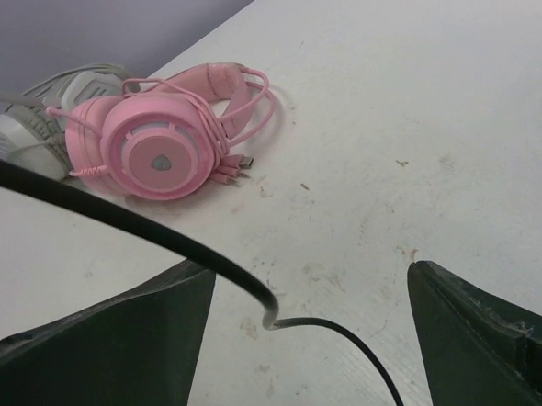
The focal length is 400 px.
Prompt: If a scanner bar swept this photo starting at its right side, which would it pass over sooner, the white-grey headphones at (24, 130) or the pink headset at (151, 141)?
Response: the pink headset

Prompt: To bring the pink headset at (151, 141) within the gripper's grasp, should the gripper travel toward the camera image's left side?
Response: yes

